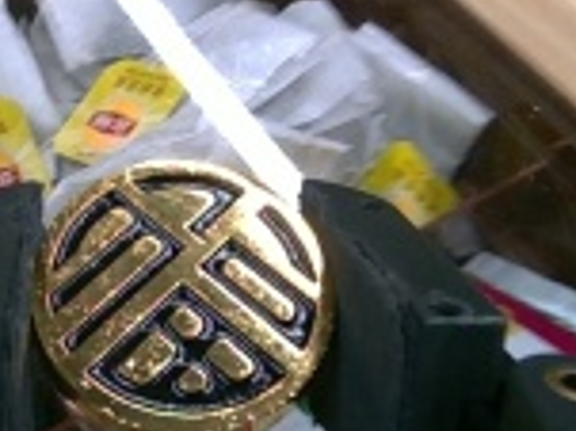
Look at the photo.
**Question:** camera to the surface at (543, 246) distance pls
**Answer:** 212 mm

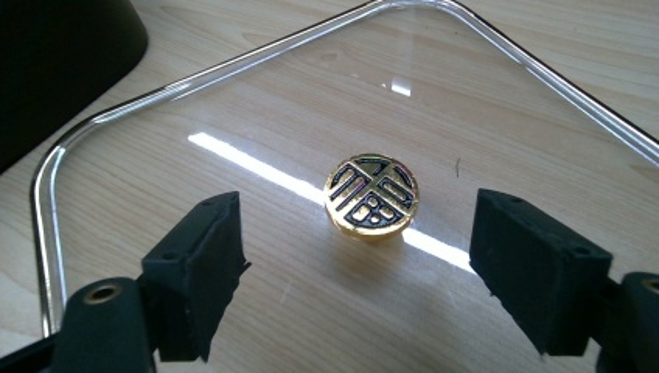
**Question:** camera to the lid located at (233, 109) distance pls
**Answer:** 182 mm

